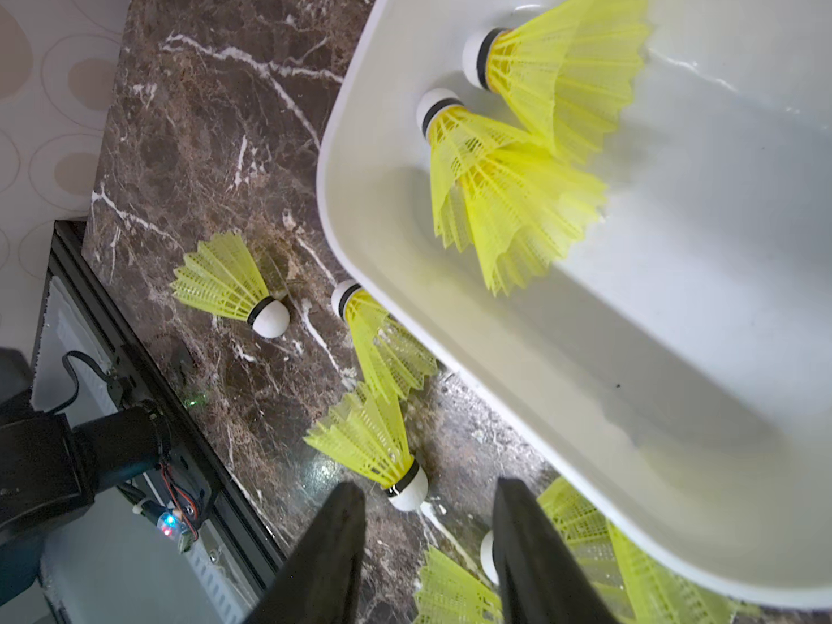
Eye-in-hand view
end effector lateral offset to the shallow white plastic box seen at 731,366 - Right: 5.2 inches.
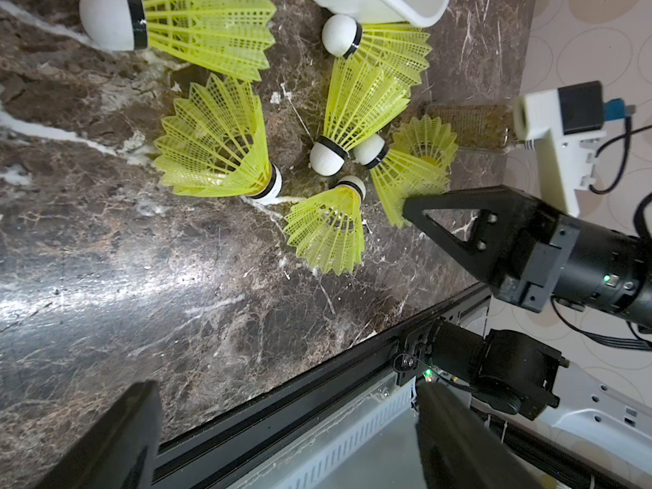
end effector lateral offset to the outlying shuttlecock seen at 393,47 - Right: 3.2 inches.
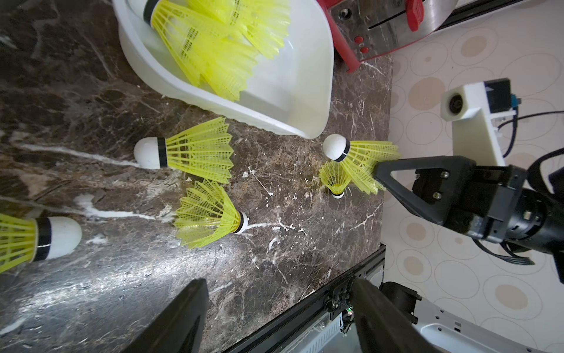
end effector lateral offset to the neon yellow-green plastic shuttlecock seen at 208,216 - Left: 3.2 inches.
